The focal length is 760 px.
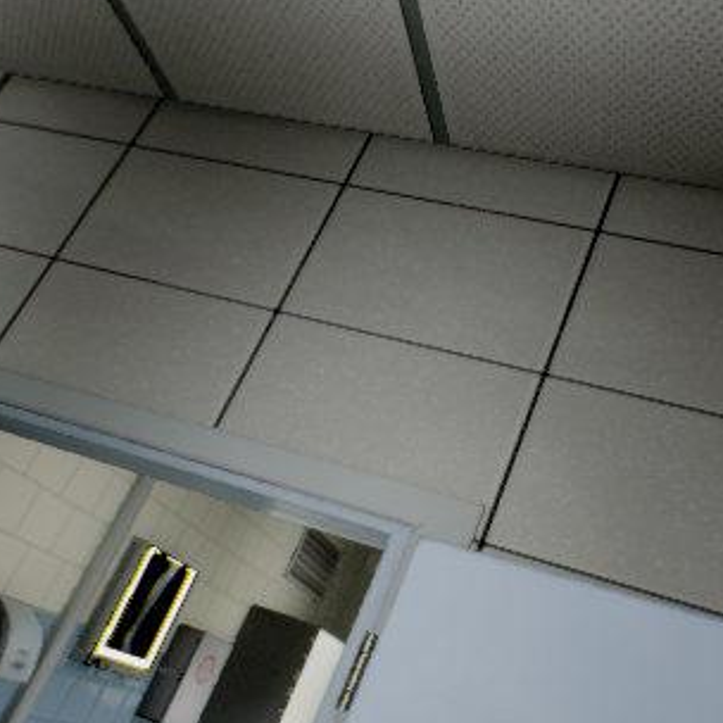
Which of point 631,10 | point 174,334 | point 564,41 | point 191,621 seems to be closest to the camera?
point 631,10

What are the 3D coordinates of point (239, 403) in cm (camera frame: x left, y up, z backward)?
(32, -13, -219)

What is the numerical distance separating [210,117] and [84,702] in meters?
3.18

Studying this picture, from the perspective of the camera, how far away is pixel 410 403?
204 cm

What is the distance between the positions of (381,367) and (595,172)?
0.88m

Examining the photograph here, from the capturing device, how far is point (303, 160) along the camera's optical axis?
2632 millimetres

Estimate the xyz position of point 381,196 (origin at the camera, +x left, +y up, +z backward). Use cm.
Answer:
(-8, 49, -246)

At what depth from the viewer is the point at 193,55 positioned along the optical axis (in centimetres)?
268

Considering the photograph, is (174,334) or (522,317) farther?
(174,334)

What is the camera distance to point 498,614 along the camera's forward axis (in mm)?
1547

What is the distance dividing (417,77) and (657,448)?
126 centimetres

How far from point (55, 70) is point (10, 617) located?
7.32 ft

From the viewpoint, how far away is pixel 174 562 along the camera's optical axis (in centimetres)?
455

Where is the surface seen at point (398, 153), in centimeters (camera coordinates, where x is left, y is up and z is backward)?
(-14, 64, -254)

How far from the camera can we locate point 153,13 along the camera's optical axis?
2.60 meters

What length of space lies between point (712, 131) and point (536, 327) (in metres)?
0.68

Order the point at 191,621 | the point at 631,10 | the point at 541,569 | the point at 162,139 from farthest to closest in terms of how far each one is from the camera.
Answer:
the point at 191,621 → the point at 162,139 → the point at 631,10 → the point at 541,569

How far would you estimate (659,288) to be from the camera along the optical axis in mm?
2007

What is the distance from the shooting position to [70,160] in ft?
9.60

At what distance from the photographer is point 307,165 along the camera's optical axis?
2.61 meters

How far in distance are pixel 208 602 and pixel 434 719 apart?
3907mm

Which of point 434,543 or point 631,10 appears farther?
point 631,10

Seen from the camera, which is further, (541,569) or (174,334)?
(174,334)
